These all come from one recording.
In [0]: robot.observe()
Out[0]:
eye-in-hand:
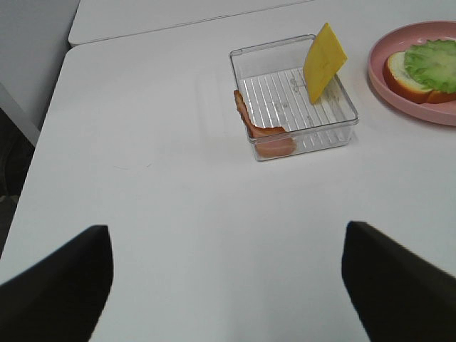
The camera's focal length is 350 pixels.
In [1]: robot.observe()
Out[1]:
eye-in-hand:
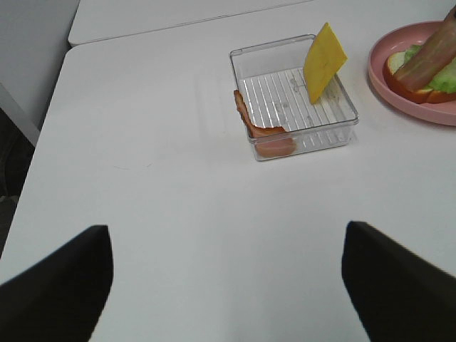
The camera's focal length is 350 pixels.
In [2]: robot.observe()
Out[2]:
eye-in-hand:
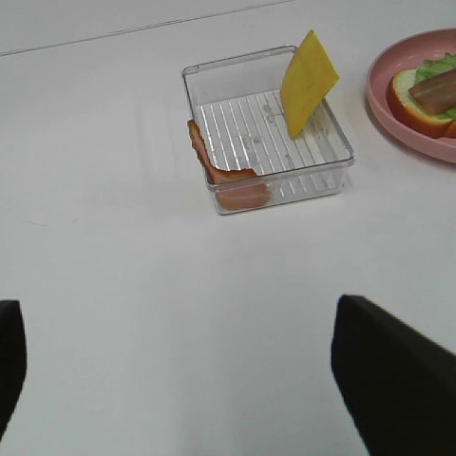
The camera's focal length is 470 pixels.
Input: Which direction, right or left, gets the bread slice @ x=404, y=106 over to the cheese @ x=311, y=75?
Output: Left
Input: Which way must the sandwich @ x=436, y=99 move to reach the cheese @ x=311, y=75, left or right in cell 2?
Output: Left
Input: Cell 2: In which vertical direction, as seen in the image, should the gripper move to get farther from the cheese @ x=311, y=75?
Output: Down
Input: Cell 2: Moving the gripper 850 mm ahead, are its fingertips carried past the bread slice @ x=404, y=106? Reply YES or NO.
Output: YES
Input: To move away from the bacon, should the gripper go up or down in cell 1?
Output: Down
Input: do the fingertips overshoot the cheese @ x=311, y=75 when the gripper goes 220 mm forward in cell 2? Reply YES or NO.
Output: NO
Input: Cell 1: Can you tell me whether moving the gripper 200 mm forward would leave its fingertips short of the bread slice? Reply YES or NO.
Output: YES
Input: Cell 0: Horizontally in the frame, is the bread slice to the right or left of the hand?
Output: Right
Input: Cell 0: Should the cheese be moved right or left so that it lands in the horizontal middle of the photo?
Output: Left
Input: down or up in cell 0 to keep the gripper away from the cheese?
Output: Down
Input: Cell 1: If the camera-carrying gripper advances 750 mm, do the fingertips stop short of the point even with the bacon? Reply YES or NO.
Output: NO
